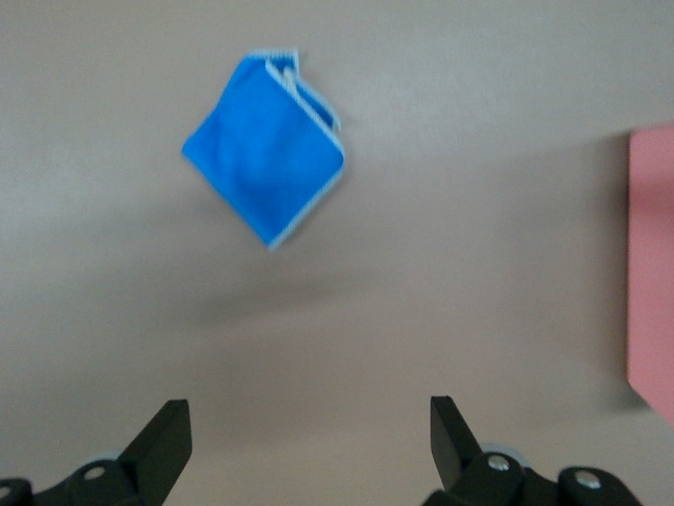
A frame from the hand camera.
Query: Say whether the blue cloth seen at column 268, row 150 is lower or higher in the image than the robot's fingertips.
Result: The blue cloth seen at column 268, row 150 is higher in the image.
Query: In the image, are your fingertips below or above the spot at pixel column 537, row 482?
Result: In the image, the fingertips are above the spot at pixel column 537, row 482.
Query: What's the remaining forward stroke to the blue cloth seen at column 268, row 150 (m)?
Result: 0.256m in the pointing direction.
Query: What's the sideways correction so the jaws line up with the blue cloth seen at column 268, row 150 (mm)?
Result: It's 57mm left.
